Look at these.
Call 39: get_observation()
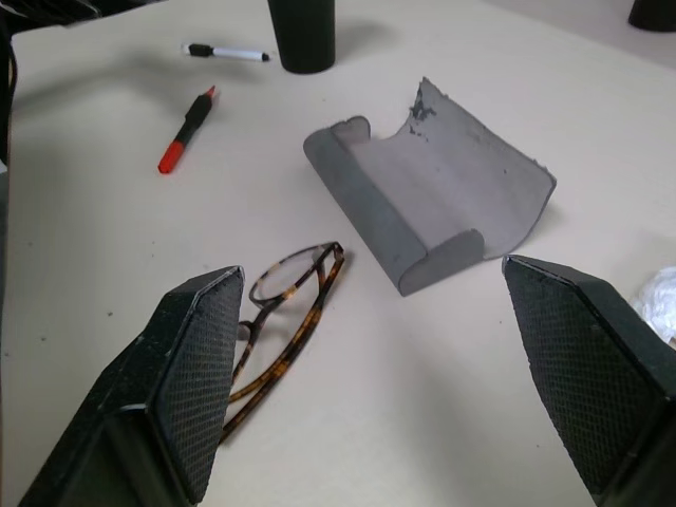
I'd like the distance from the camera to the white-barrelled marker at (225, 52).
46.8 cm
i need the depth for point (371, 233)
25.2 cm
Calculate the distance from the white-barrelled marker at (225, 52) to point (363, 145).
24.5 cm
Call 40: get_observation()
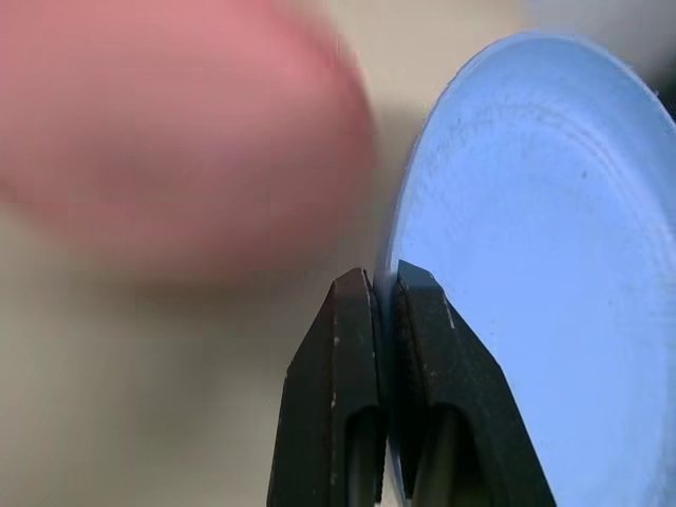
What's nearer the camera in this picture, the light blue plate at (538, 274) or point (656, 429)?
the light blue plate at (538, 274)
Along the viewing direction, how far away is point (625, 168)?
18.9 cm
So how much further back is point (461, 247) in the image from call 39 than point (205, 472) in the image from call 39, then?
15.3 cm
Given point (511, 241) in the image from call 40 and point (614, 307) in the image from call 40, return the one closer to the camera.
point (511, 241) in the image from call 40
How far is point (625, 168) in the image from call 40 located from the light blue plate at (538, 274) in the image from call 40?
8.5 cm
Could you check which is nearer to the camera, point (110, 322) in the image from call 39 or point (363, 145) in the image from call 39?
point (110, 322) in the image from call 39
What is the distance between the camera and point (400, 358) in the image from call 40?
7.2 cm
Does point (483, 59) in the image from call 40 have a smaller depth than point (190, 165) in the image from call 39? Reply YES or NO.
YES
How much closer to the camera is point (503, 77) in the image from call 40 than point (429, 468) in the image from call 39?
3.2 cm
